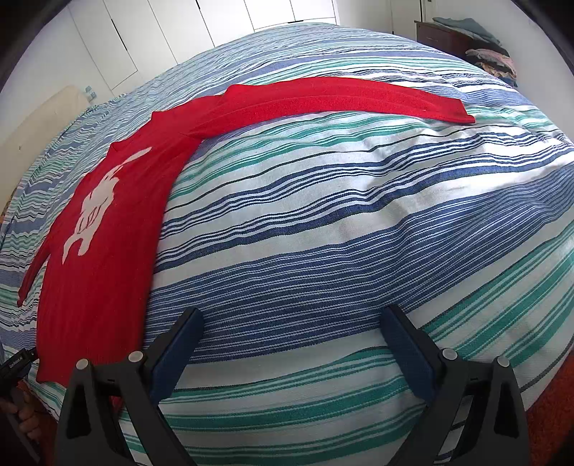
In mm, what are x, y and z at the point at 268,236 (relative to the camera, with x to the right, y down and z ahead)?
(-11, -5, 122)

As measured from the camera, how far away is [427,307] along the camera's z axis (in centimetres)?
8.6

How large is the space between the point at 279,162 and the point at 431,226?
11.1cm

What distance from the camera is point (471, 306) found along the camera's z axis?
77 mm

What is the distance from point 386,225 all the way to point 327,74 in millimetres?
275

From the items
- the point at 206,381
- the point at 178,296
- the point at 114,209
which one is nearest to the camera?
the point at 206,381

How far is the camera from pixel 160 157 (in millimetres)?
211

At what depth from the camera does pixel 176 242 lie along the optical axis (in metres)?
0.138

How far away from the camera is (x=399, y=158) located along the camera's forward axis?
13.5cm

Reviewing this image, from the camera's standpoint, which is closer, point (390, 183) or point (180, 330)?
point (180, 330)

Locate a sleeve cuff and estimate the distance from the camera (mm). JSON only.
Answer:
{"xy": [456, 111], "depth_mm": 161}

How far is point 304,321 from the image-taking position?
0.098 metres

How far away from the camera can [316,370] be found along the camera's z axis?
3.35 inches

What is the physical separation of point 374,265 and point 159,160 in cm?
24.5

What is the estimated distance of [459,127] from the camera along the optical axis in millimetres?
142

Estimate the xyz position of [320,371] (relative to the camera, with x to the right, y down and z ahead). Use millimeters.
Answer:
(14, 55, 84)

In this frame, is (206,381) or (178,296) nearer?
(206,381)

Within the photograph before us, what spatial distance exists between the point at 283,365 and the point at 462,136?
8.77 inches
